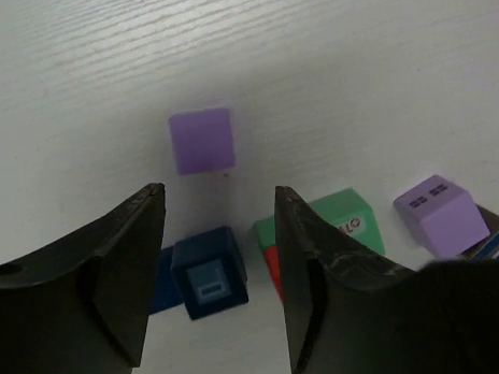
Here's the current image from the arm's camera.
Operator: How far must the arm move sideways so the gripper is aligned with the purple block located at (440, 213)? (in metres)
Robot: right 0.110 m
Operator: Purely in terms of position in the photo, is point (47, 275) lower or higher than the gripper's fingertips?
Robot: lower
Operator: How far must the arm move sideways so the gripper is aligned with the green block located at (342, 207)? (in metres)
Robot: right 0.061 m
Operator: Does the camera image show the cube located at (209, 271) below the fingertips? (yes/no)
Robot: yes
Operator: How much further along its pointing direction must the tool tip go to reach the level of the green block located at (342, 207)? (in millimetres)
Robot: ~32 mm
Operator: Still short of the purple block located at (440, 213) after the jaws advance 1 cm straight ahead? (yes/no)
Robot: yes
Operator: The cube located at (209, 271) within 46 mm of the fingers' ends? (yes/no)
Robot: no
